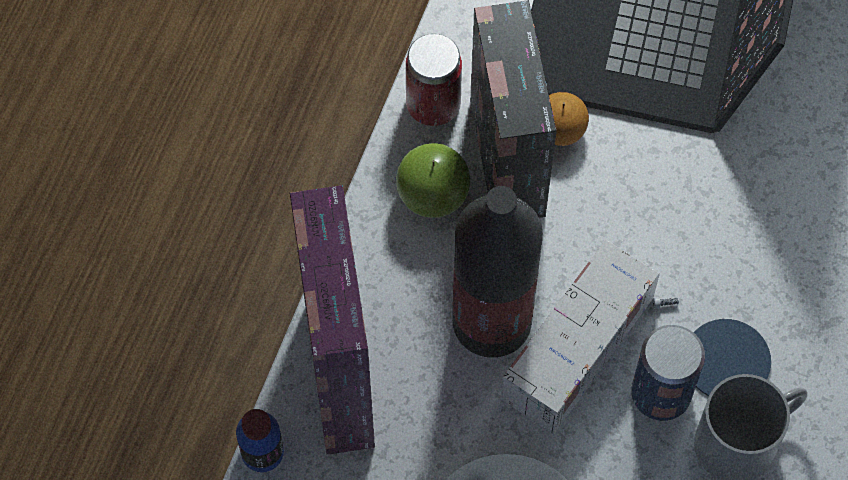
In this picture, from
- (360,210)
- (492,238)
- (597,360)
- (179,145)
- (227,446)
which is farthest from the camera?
(179,145)

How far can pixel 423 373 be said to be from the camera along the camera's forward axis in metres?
2.265

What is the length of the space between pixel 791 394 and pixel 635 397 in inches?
6.69

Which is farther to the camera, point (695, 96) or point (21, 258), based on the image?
point (21, 258)

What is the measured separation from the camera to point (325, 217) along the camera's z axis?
79.49 inches

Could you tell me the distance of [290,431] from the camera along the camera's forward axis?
2238 millimetres

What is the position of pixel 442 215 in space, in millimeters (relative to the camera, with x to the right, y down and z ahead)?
(21, -27, 2311)

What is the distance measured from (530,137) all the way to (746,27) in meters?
0.353

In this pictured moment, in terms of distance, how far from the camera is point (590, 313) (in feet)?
7.282

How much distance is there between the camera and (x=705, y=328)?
2.283m

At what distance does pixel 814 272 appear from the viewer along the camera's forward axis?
2.314 metres

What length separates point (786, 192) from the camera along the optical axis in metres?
2.355

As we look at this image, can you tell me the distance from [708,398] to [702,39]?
484 millimetres

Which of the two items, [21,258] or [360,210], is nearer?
[360,210]

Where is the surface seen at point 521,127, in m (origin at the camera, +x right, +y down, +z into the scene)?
(0.101, -0.117, 2.150)

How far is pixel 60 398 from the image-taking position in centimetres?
302.1

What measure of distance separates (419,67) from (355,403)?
1.351ft
